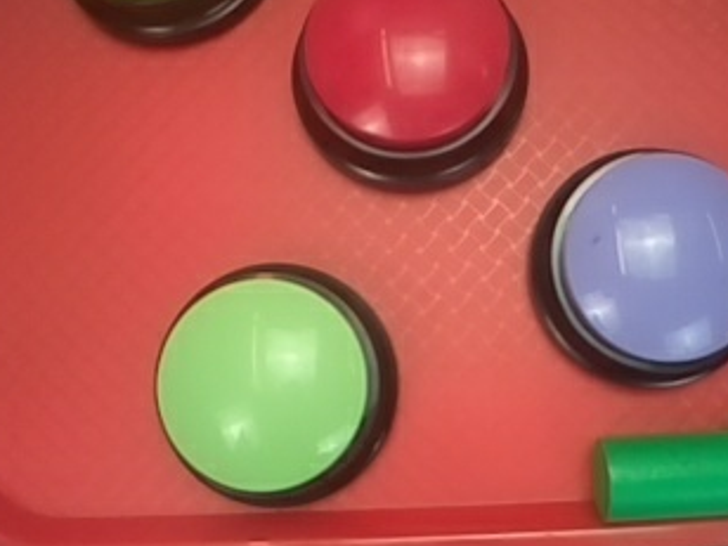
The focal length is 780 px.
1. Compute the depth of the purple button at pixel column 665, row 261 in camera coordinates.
29.2 cm
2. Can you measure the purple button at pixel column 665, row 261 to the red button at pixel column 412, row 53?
12.8 cm
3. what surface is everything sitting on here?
Everything is sitting on a red tray with a textured surface.
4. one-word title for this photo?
Buttons
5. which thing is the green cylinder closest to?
The green cylinder is closest to the bluish-purple button.
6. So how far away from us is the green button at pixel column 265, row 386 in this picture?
28.9 cm
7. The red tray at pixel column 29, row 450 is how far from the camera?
34.5 cm
